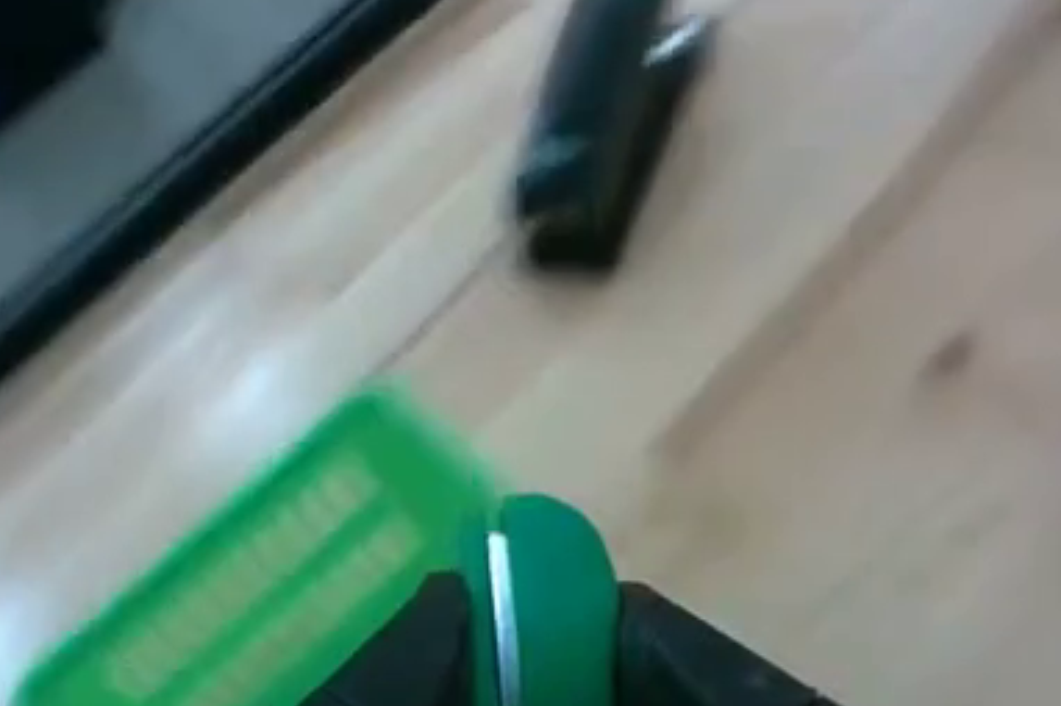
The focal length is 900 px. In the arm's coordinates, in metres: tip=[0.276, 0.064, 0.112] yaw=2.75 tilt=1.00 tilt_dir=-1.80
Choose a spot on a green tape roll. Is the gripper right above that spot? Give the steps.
Green tape roll: pixel (540, 682)
Where the gripper would land: (540, 616)
Gap right in the image ≈ 0.002 m
Gap up in the image ≈ -0.013 m
Image right, in the arm's axes = (cos(yaw), sin(yaw)) = (cos(2.75), sin(2.75)) = (-0.924, 0.382)
Image up, in the arm's axes = (-sin(yaw), cos(yaw)) = (-0.382, -0.924)
Move = gap right · image right + gap up · image up = 0.002 · (-0.924, 0.382) + (-0.013) · (-0.382, -0.924) = (0.003, 0.013) m
New position = tip + move = (0.276, 0.064) + (0.003, 0.013) = (0.279, 0.077) m
Distance to move = √(0.003² + 0.013²) = 0.013 m
Lined up (within 0.02 m)? 0.013 < 0.02, so yes
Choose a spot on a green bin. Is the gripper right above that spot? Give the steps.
Green bin: pixel (256, 621)
Where the gripper would land: (540, 616)
Gap right in the image ≈ -0.095 m
Gap up in the image ≈ 0.062 m
Image right, in the arm's axes = (cos(yaw), sin(yaw)) = (cos(2.75), sin(2.75)) = (-0.924, 0.382)
Image up, in the arm's axes = (-sin(yaw), cos(yaw)) = (-0.382, -0.924)
Move = gap right · image right + gap up · image up = -0.095 · (-0.924, 0.382) + 0.062 · (-0.382, -0.924) = (0.064, -0.094) m
New position = tip + move = (0.276, 0.064) + (0.064, -0.094) = (0.340, -0.030) m
Distance to move = √(0.064² + (-0.094)²) = 0.114 m
Lined up (within 0.02 m)? 0.114 ≥ 0.02, so no
